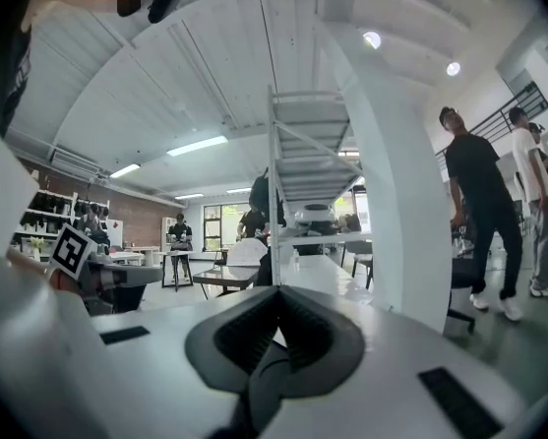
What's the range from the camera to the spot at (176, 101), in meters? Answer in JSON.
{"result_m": 1.33}
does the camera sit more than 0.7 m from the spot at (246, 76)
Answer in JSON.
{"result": true}
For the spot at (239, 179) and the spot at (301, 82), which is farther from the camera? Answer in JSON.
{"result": "spot at (239, 179)"}
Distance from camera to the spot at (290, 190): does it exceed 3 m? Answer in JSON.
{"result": false}
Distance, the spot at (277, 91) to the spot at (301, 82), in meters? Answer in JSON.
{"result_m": 0.34}
